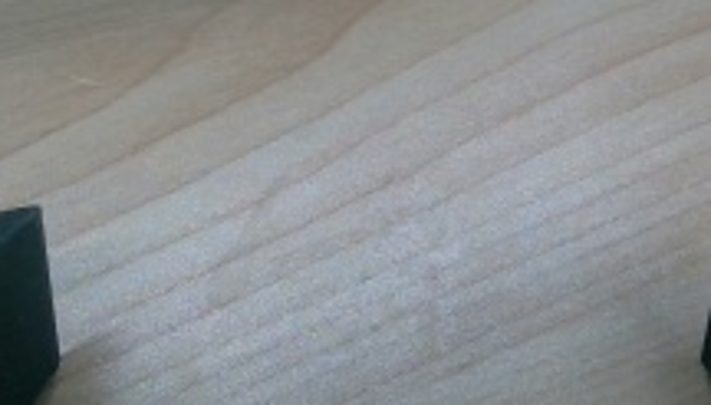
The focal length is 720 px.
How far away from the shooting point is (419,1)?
3.01 inches

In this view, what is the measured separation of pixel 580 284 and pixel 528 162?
0.040 feet

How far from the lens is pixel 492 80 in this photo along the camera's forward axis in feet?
0.229

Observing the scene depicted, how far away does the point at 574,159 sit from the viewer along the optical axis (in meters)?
0.065

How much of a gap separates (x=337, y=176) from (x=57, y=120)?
2.7 centimetres

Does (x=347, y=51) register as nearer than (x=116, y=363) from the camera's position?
No

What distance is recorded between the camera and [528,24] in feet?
0.245

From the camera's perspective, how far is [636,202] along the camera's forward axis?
62mm

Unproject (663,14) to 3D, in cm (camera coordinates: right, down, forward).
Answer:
(3.2, -2.0, 7.7)

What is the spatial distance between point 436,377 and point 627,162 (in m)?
0.027

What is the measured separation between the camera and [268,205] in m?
0.060

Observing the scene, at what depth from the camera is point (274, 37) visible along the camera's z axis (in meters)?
0.072

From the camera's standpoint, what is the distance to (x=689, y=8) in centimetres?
7.8

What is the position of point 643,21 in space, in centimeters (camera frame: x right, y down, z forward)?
(3.0, -1.9, 7.6)

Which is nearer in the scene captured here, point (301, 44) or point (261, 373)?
point (261, 373)

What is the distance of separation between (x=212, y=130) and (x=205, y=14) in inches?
0.64

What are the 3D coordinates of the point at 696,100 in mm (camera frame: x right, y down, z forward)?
(32, -10, 70)

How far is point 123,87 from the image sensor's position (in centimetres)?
6.7

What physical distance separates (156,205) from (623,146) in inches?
1.65
